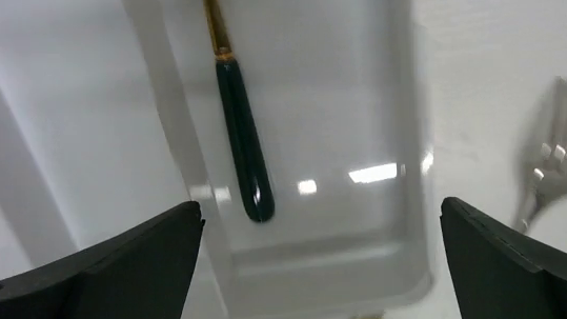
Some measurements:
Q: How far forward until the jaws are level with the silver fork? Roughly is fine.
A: 6 cm
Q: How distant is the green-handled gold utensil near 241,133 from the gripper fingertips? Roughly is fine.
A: 6 cm
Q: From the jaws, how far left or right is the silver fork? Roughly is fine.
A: 13 cm right
